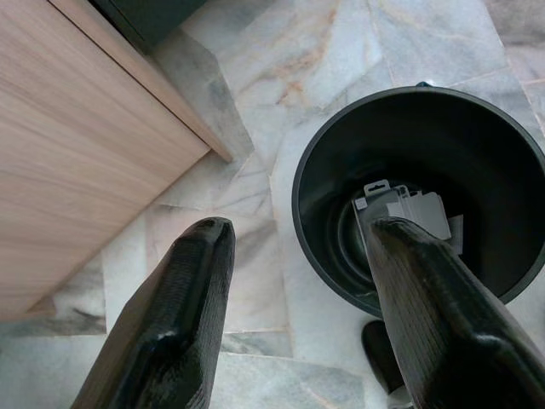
### What's the distance to point x=135, y=149 from the camera position?
[a] 55.4 centimeters
[b] 26.4 centimeters
[c] 245.1 centimeters
[d] 116.6 centimeters
a

### Please tell me the depth of point x=125, y=268 as seen from the camera.
[a] 155.6 centimeters
[b] 78.1 centimeters
b

### Am I right that point x=103, y=287 is closer to the camera than point x=119, y=84, or not?
[a] No
[b] Yes
a

### distance camera point x=145, y=244
[a] 48.2 centimeters
[b] 29.7 centimeters
[c] 126.9 centimeters
[d] 78.2 centimeters
d

### Kindly provide the distance between point x=135, y=149 and point x=145, y=244.
[a] 29.8 centimeters
[b] 53.4 centimeters
a

### how far point x=125, y=268 from point x=19, y=159
[a] 40.1 centimeters
[b] 26.0 centimeters
a

### Find the depth of point x=57, y=177.
[a] 33.9 centimeters
[b] 49.7 centimeters
b

